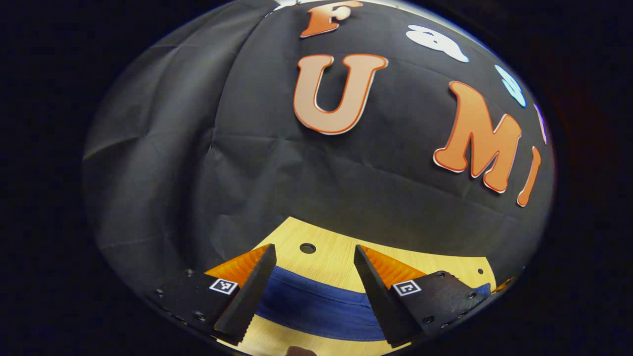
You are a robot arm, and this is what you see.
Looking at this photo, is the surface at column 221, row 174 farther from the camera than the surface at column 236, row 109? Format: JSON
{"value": true}
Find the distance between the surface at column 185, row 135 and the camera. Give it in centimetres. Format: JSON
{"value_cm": 36.1}
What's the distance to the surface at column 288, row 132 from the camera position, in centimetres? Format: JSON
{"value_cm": 47.3}
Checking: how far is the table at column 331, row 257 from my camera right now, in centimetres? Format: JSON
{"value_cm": 45.6}
